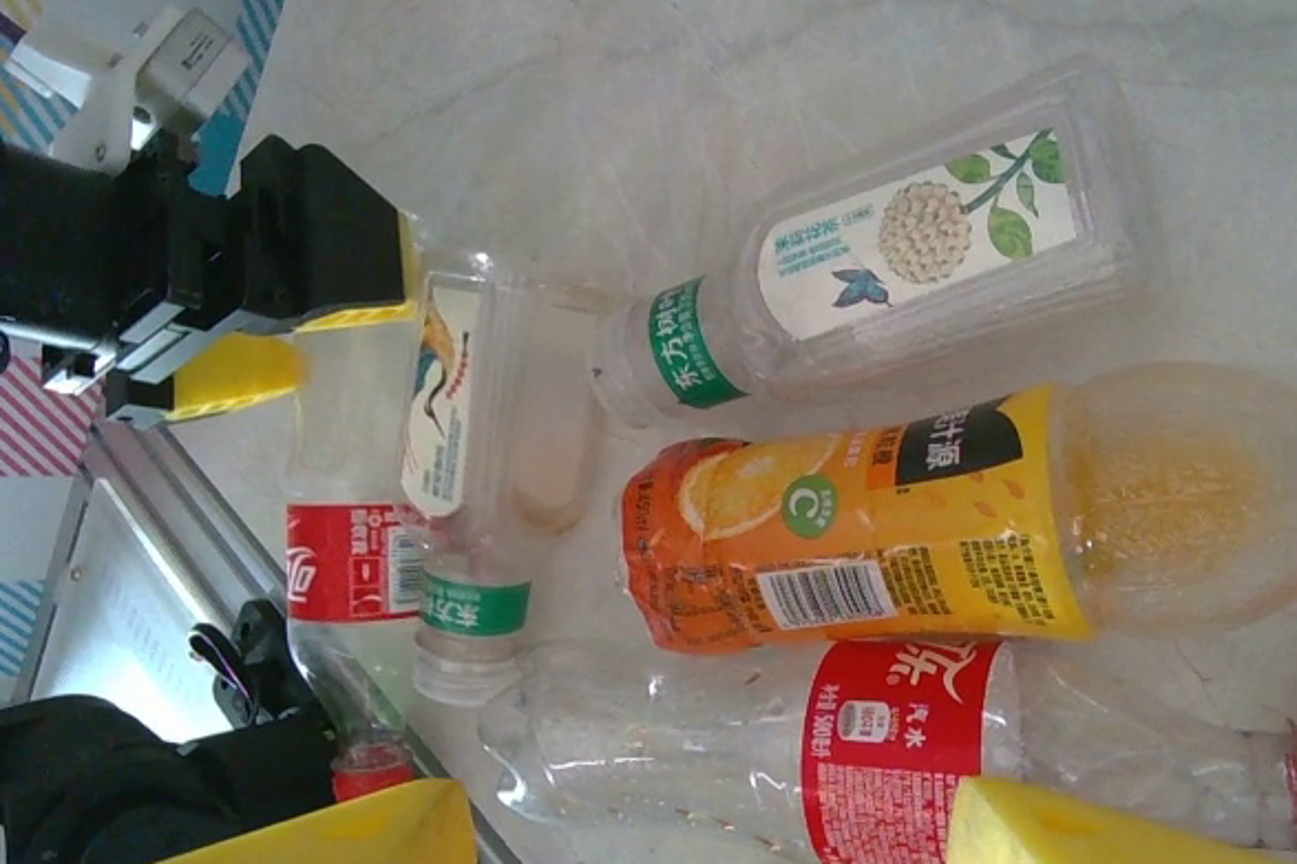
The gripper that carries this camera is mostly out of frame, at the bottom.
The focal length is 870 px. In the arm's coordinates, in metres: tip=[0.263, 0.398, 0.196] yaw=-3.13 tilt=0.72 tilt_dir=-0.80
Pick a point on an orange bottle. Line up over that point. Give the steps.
Orange bottle: pixel (997, 529)
Spot straight below the gripper: (1015, 650)
Gap right in the image: about 0.003 m
Gap up in the image: about 0.032 m
Image right, in the arm's axes = (cos(yaw), sin(yaw)) = (cos(-3.13), sin(-3.13)) = (-1.000, -0.012)
Image up, in the arm's axes = (-sin(yaw), cos(yaw)) = (0.012, -1.000)
Move = gap right * image right + gap up * image up = 0.003 * (-1.000, -0.012) + 0.032 * (0.012, -1.000) = (-0.003, -0.032) m
Target = tip + move = (0.263, 0.398) + (-0.003, -0.032) = (0.260, 0.366) m
Distance to move = sqrt((-0.003)^2 + (-0.032)^2) = 0.032 m
Lined up before the move (within 0.02 m)? 0.032 >= 0.02, so no
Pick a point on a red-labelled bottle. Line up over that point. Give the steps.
Red-labelled bottle: pixel (929, 761)
Spot straight below the gripper: (1015, 650)
Gap right in the image: about -0.016 m
Gap up in the image: about -0.024 m
Image right, in the arm's axes = (cos(yaw), sin(yaw)) = (cos(-3.13), sin(-3.13)) = (-1.000, -0.012)
Image up, in the arm's axes = (-sin(yaw), cos(yaw)) = (0.012, -1.000)
Move = gap right * image right + gap up * image up = -0.016 * (-1.000, -0.012) + (-0.024) * (0.012, -1.000) = (0.016, 0.024) m
Target = tip + move = (0.263, 0.398) + (0.016, 0.024) = (0.279, 0.422) m
Distance to move = sqrt(0.016^2 + 0.024^2) = 0.029 m
Lined up before the move (within 0.02 m)? 0.029 >= 0.02, so no
